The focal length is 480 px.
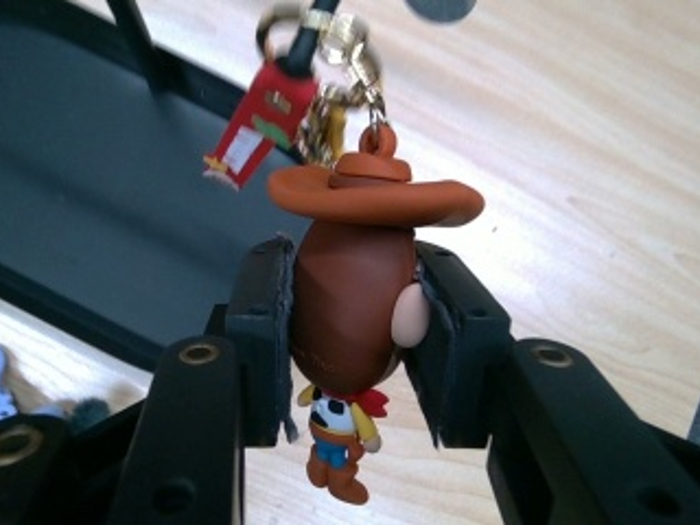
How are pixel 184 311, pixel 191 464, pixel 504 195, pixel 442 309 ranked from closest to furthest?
1. pixel 191 464
2. pixel 442 309
3. pixel 184 311
4. pixel 504 195

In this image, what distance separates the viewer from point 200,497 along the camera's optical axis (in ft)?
0.152

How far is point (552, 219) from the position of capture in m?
0.301

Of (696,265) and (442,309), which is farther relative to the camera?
(696,265)

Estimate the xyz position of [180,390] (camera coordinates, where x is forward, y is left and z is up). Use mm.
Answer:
(62, 23, -17)

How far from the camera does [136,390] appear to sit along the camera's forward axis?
254 mm

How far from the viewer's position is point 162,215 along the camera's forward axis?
0.859 ft

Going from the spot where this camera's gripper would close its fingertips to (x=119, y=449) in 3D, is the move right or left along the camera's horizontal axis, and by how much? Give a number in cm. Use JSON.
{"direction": "left", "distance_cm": 3.2}

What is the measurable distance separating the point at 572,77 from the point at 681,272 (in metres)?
0.139

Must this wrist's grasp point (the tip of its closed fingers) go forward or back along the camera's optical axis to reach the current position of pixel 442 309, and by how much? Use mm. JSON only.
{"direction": "back", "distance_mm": 28}

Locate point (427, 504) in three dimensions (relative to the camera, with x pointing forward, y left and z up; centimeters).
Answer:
(27.2, -4.3, -13.6)

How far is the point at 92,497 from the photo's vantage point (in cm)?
5.8

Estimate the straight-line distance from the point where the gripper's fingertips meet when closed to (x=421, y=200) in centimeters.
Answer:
3.6

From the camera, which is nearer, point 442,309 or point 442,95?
point 442,309

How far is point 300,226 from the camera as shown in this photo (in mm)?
274

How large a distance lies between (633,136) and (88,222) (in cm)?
33.5

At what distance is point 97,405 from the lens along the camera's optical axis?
24.3 cm

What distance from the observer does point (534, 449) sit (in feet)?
0.210

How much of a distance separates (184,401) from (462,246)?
0.814 feet

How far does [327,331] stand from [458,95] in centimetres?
24.8

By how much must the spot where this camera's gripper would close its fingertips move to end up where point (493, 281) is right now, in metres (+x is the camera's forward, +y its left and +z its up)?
(0.179, -0.086, -0.005)

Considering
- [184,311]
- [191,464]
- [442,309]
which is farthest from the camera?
[184,311]

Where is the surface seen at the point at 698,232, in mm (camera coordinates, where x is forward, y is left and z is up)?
(316, -217, 18)

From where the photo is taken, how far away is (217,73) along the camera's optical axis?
263mm

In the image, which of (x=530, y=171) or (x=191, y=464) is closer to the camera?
(x=191, y=464)

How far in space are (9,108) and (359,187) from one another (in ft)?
0.874

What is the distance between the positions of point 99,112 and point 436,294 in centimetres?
25.2
